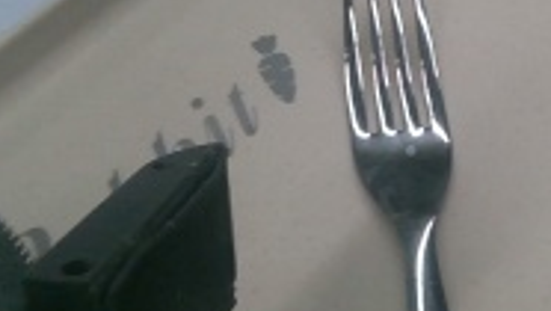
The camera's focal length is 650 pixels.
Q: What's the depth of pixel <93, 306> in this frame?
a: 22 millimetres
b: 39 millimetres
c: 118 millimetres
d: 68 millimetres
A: d
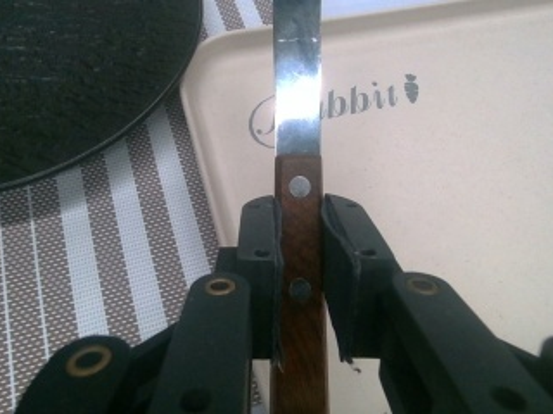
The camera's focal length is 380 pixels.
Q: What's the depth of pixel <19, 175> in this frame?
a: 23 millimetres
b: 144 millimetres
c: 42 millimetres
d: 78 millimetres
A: b
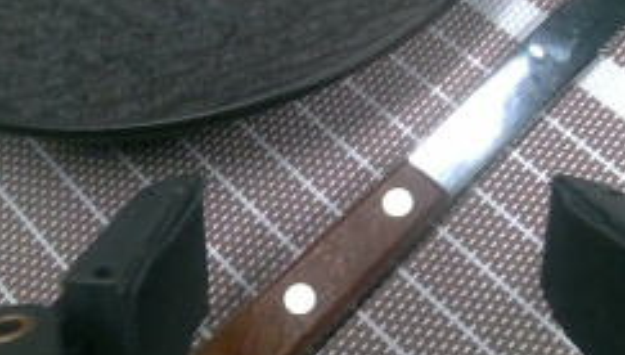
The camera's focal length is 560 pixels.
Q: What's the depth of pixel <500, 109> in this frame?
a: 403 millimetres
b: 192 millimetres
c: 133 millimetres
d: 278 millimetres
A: c
